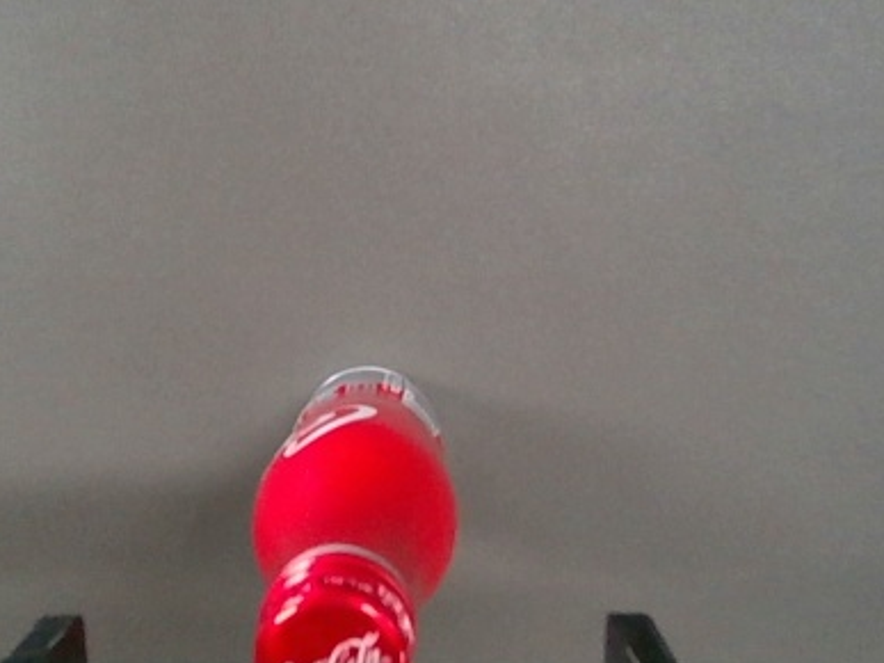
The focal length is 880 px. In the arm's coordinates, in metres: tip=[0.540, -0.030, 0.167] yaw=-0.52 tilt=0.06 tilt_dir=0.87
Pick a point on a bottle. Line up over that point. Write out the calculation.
Bottle: pixel (352, 504)
Going straight down, the gripper lands at: (336, 630)
Error right in the image ~ 0.002 m
Error up in the image ~ 0.016 m
Image right, in the arm's axes = (cos(yaw), sin(yaw)) = (cos(-0.52), sin(-0.52)) = (0.868, -0.497)
Image up, in the arm's axes = (-sin(yaw), cos(yaw)) = (0.497, 0.868)
Move = error right * image right + error up * image up = 0.002 * (0.868, -0.497) + 0.016 * (0.497, 0.868) = (0.010, 0.013) m
Goal = tip + move = (0.540, -0.030) + (0.010, 0.013) = (0.550, -0.017) m
Length of the move = sqrt(0.010**2 + 0.013**2) = 0.016 m
Lined up before moving (within 0.02 m)? 0.016 < 0.02, so yes
